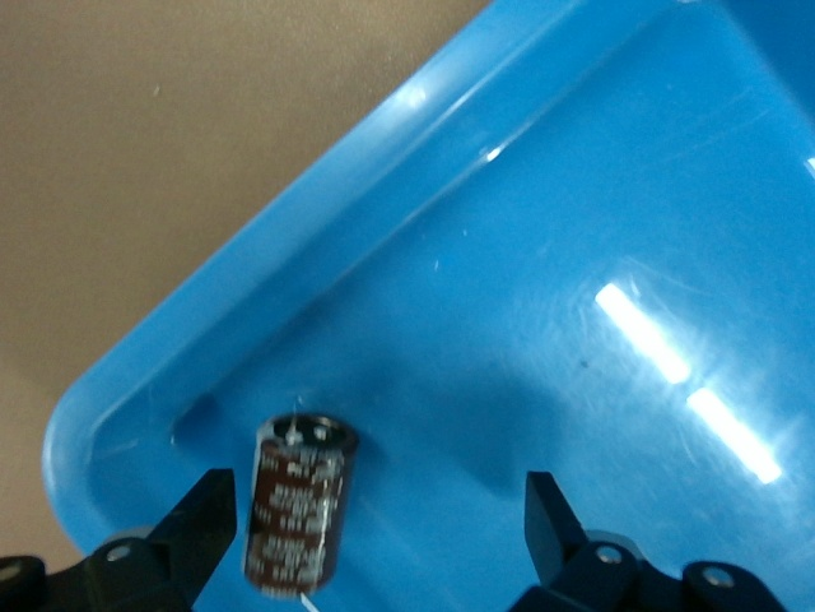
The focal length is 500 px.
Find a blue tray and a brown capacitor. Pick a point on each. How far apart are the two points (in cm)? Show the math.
Blue tray: at (544, 267), depth ≈ 14.8 cm
Brown capacitor: at (303, 458), depth ≈ 13.6 cm
Gap across the image ≈ 8.8 cm
Depth gap = 14.8 - 13.6 = 1.2 cm
Straight-line distance = √(gap across the image² + depth gap²) = √(8.8² + 1.2²) = 8.9 cm
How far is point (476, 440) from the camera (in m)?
0.159
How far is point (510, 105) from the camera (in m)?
0.129
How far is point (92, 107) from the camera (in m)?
0.157
